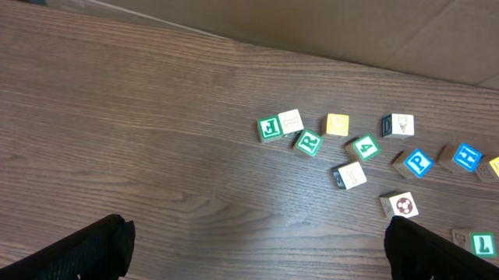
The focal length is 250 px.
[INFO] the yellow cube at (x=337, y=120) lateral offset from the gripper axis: right 12.3 cm
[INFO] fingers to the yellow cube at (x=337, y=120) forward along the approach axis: 26.2 cm
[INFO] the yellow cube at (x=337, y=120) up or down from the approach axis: down
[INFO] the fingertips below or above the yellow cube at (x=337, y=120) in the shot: below
